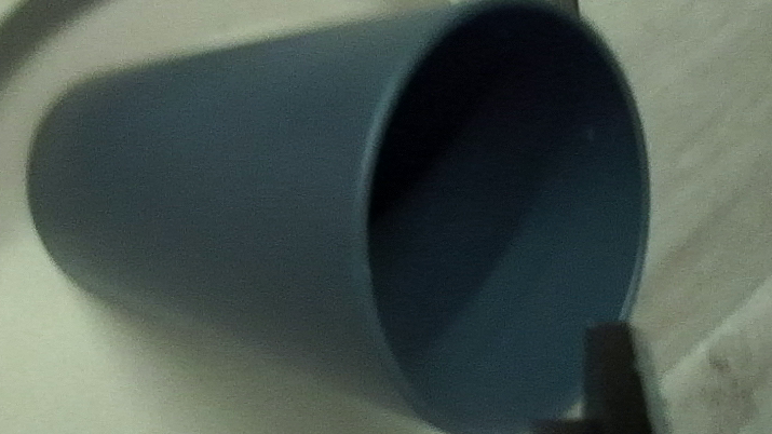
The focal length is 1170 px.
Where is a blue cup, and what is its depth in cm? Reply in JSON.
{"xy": [354, 190], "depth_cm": 20.6}
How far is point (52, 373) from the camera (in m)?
0.32
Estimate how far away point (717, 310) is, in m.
0.59
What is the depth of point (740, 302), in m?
0.60
